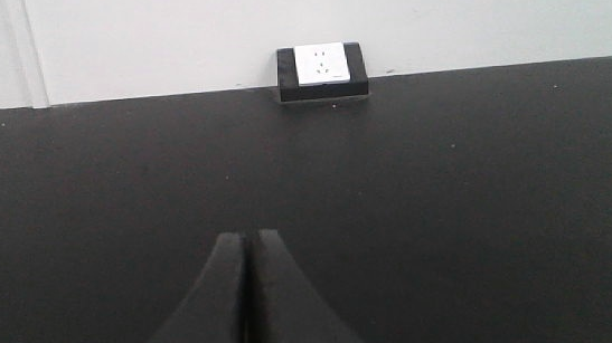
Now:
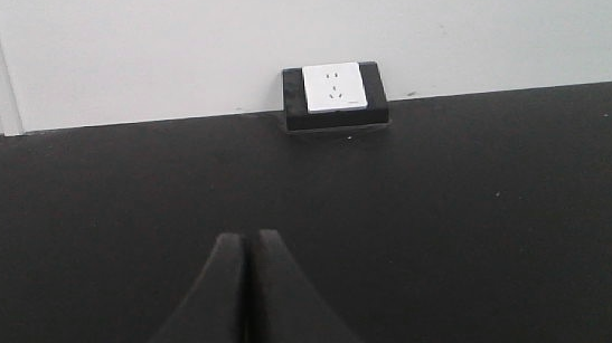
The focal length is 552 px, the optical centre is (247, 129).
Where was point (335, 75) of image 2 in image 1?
[322, 53]
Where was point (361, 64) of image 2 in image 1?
[345, 44]
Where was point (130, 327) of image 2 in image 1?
[155, 239]
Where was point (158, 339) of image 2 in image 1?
on the gripper
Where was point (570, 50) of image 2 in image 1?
[527, 32]
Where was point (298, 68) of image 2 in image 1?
[290, 48]
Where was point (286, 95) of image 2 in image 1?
[280, 71]
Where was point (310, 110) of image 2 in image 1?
[300, 83]
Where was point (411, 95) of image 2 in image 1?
[389, 72]
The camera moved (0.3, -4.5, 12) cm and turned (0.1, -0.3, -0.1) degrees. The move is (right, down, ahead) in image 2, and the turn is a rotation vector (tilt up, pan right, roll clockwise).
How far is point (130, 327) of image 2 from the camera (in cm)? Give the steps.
Match in image 1: (155, 239)
Lens distortion: small
Corrected for the turn = (155, 239) rotated by (-0.1, 0.3, 0.1) degrees = (158, 240)
Shift in y = 240 − 327 = -87 px
Pixels from centre = 240 − 129 = 111 px
Depth = (focal length × move down − pixels from centre × move ahead) / shift = (552 × (-4.5) − 111 × 12) / (-87) = (-2484 − 1332) / (-87) = -3816 / (-87) = 43.9 cm
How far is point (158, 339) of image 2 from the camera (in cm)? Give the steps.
Match in image 1: it moves with the camera, so can't triangulate
Depth ≈ 7.5 cm
